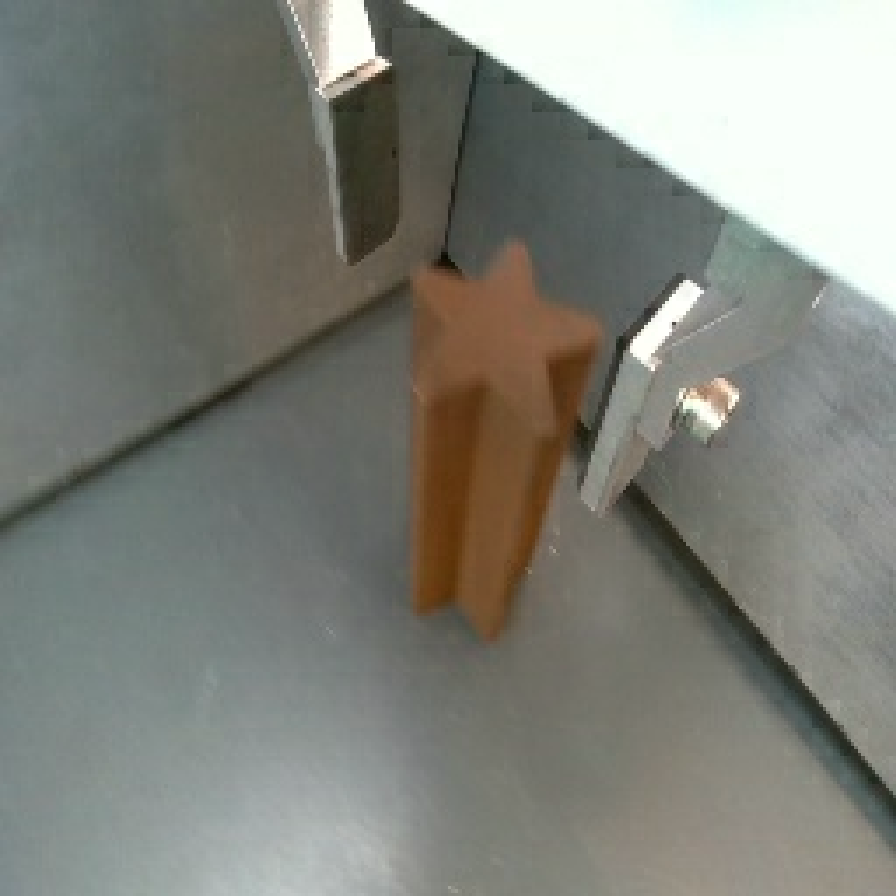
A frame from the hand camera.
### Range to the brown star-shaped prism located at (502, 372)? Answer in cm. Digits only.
13.9

